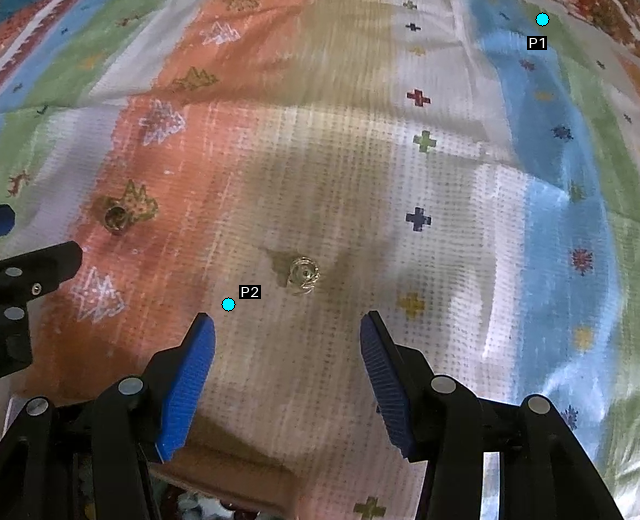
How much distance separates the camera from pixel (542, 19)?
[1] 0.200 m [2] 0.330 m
2
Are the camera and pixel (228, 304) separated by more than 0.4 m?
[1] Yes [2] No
2
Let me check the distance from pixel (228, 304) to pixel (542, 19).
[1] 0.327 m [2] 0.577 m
2
